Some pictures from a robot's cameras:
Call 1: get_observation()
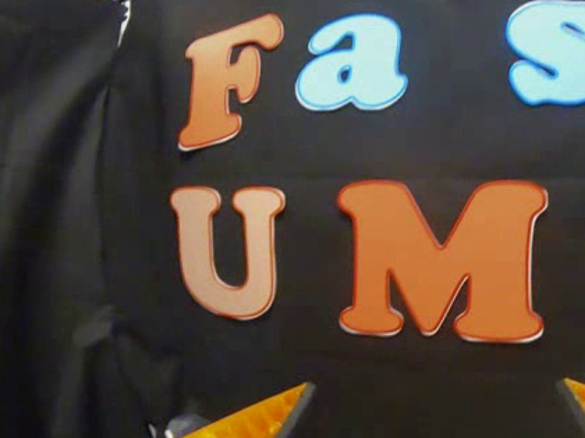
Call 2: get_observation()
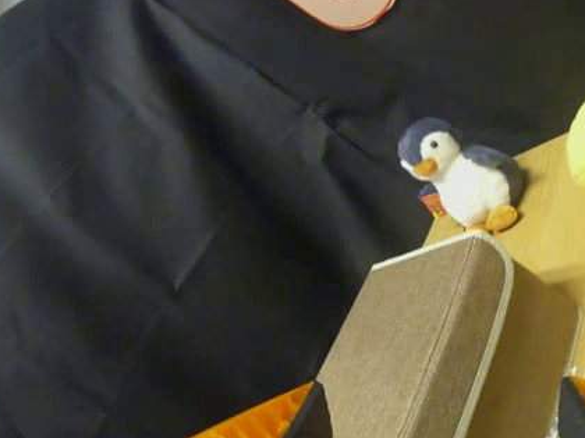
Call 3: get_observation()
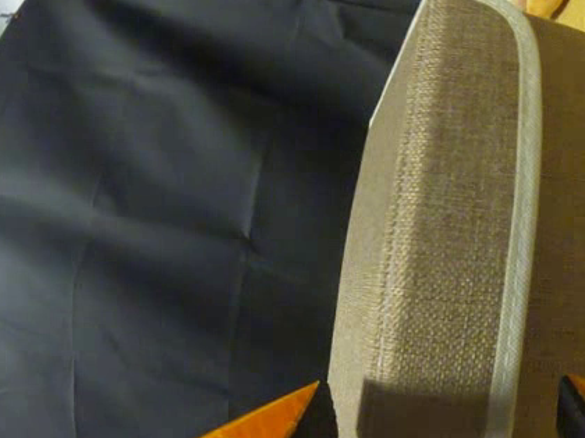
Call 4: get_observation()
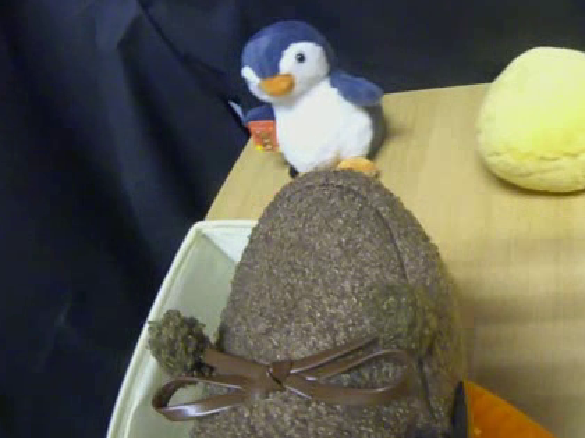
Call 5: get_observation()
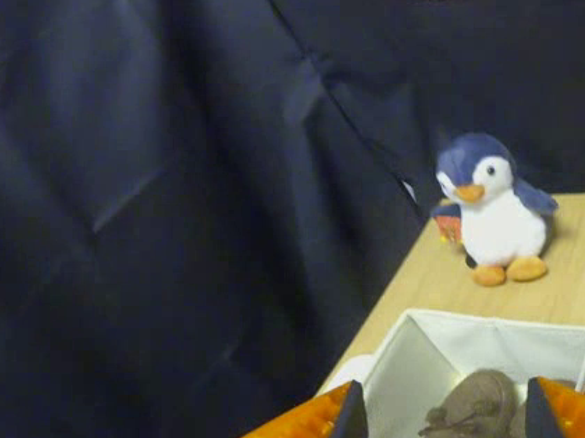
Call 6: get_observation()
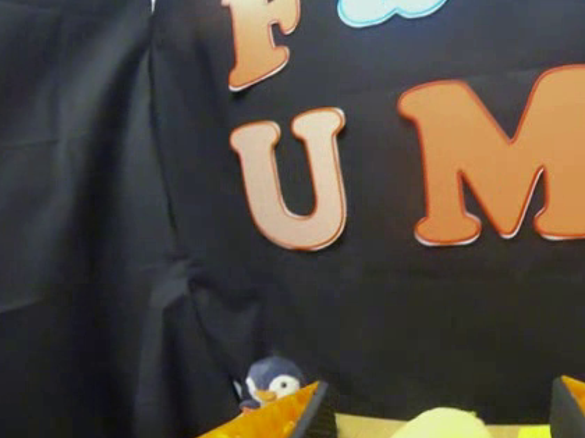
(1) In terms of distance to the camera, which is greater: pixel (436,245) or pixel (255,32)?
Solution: pixel (255,32)
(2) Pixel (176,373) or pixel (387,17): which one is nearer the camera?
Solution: pixel (387,17)
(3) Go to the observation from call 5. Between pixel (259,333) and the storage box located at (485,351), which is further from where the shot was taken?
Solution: pixel (259,333)
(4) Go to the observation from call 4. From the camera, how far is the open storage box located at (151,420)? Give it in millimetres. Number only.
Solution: 289
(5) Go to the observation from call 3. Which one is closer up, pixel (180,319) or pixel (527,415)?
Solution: pixel (527,415)
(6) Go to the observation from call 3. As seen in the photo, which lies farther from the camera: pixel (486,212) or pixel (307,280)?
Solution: pixel (307,280)
